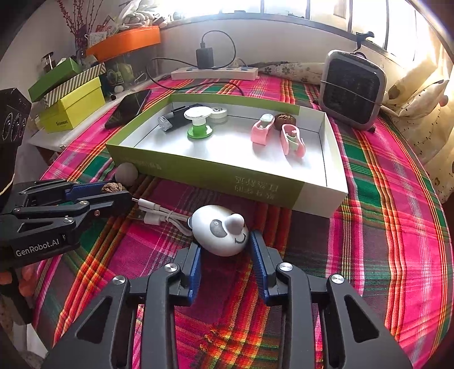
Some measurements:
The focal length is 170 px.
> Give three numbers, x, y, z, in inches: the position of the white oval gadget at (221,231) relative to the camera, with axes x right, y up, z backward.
[-0.1, -1.0, -4.1]
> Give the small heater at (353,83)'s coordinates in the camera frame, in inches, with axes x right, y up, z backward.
[8.3, 6.9, -7.4]
